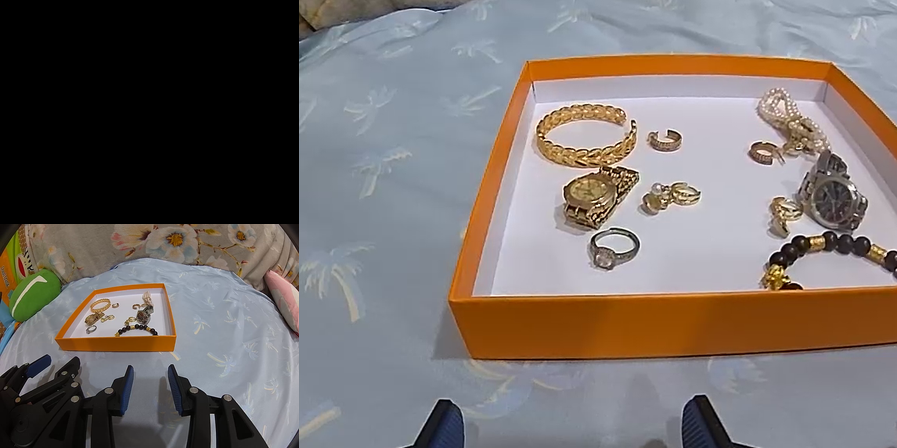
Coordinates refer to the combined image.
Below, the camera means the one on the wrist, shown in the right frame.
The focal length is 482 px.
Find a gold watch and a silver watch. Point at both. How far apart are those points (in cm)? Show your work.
Gold watch: at (599, 196), depth ≈ 20.3 cm
Silver watch: at (833, 189), depth ≈ 19.0 cm
Difference in the image plane ≈ 10.6 cm
Depth difference = 20.3 - 19.0 = 1.3 cm
Straight-line distance = √(difference in the image plane² + depth difference²) = √(10.6² + 1.3²) = 10.7 cm
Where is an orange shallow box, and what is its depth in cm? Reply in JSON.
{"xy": [726, 320], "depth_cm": 14.1}
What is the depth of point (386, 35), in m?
0.402
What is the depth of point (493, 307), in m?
0.142
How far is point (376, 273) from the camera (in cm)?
20.0
